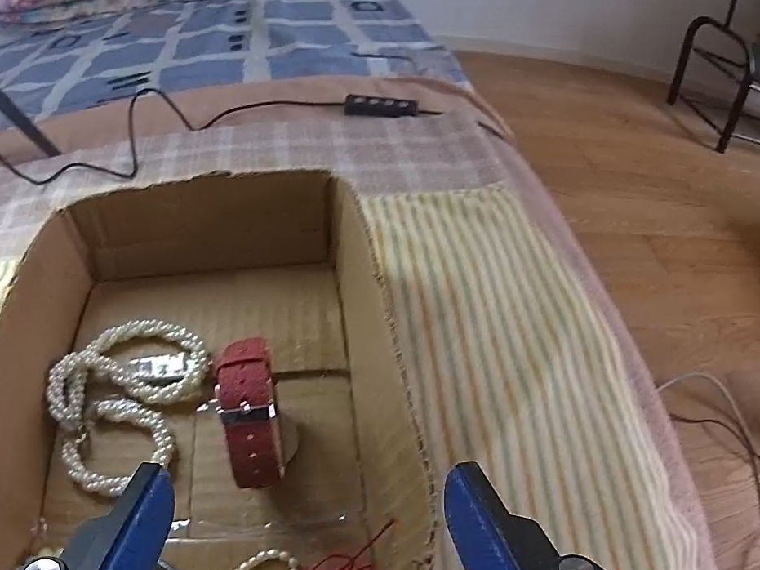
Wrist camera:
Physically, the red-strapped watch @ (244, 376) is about 5.9 cm in length.
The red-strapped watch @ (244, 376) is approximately 2.1 cm in width.
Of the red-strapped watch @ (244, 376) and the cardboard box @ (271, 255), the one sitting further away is the cardboard box.
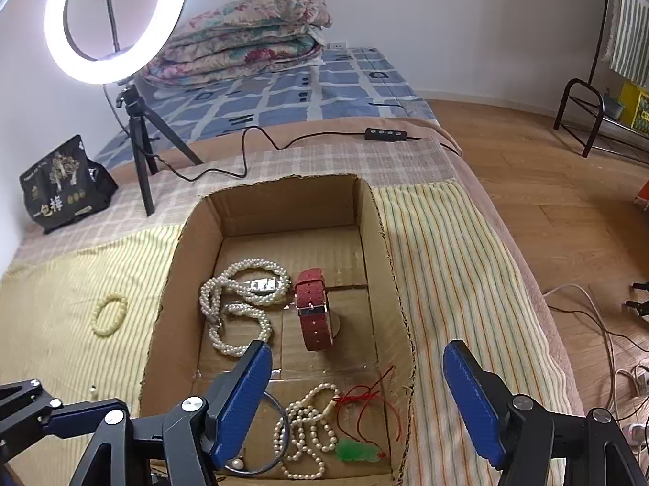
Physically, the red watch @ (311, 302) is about 5.9 cm in length.
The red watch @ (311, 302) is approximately 2.1 cm in width.
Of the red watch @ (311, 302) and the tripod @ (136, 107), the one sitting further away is the tripod.
